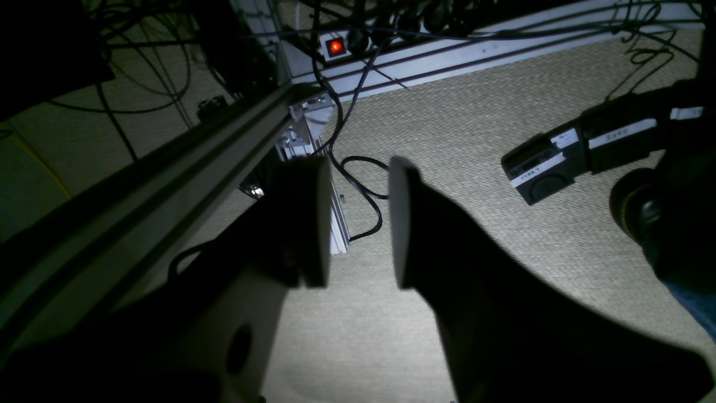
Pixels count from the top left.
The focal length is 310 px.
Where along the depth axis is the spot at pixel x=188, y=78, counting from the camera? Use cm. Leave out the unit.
75.7
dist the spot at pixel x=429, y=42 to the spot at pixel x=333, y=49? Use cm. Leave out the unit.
16.2
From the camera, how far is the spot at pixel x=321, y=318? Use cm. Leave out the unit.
102.2
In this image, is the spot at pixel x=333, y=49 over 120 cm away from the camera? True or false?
False.
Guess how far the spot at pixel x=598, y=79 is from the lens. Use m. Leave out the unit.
0.569
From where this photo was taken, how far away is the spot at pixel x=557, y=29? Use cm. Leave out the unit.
47.2
